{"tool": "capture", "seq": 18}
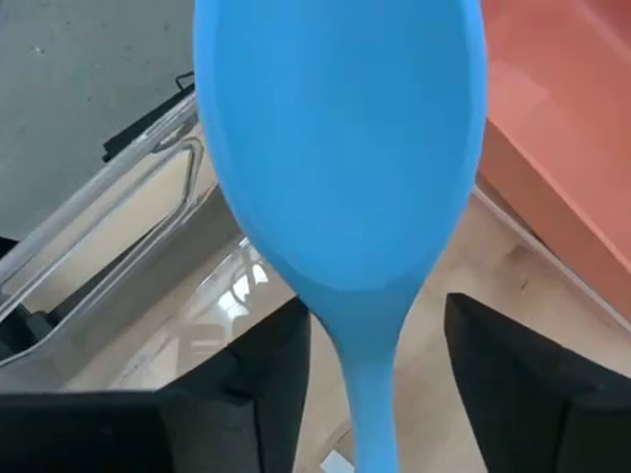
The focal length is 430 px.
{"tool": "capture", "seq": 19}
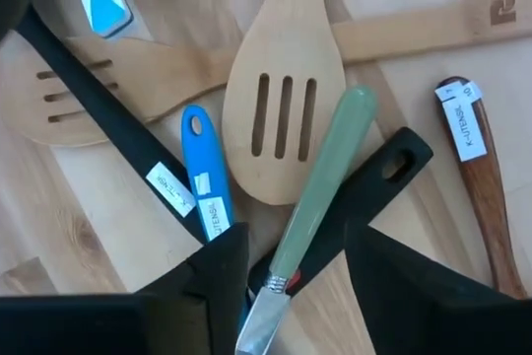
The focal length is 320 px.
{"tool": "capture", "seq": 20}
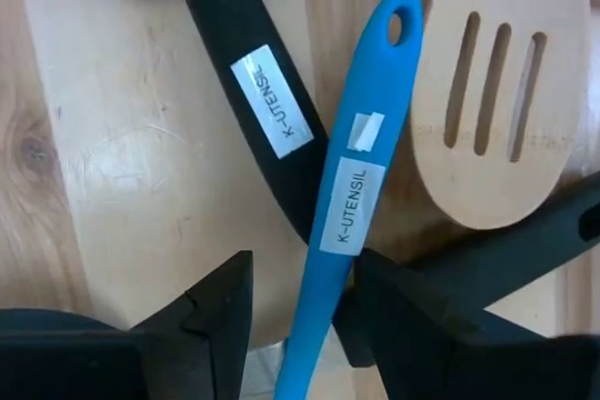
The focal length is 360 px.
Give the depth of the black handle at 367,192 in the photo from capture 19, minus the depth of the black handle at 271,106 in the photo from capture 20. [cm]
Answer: 5.9 centimeters.
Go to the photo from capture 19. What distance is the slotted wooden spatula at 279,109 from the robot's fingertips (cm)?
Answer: 7.5 centimeters.
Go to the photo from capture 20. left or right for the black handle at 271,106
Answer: Left.
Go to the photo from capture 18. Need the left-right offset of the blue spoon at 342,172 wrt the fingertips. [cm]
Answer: 1.0 centimeters to the left.
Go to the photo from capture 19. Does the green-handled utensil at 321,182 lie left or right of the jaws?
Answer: Right.
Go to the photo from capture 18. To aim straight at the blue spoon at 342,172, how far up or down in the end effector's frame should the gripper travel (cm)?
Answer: 4.0 centimeters up.
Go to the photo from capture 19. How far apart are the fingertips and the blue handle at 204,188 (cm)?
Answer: 6.1 centimeters.
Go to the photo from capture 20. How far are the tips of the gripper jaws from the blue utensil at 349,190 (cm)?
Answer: 2.9 centimeters.
